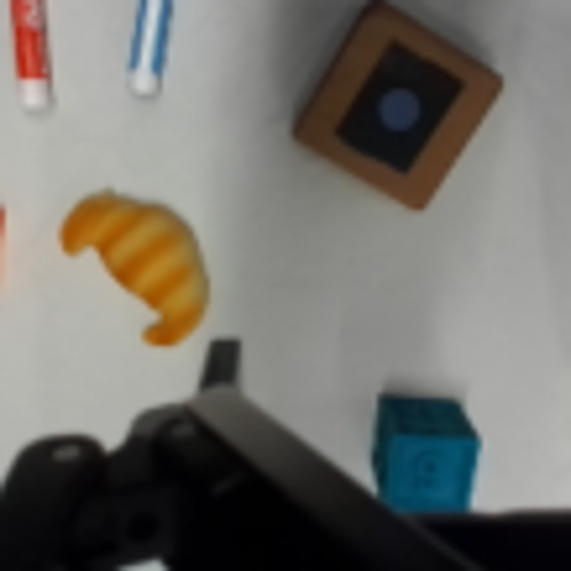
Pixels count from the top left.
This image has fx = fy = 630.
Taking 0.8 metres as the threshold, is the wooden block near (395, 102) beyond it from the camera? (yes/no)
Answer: no
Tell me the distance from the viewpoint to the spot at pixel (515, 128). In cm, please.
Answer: 39.7 centimetres
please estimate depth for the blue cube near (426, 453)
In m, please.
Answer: 0.400 metres
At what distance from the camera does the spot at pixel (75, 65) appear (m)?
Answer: 0.384 metres
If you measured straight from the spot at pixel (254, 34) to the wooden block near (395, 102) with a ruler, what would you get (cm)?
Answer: 9.8 centimetres
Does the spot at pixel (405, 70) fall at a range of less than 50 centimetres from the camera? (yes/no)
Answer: yes
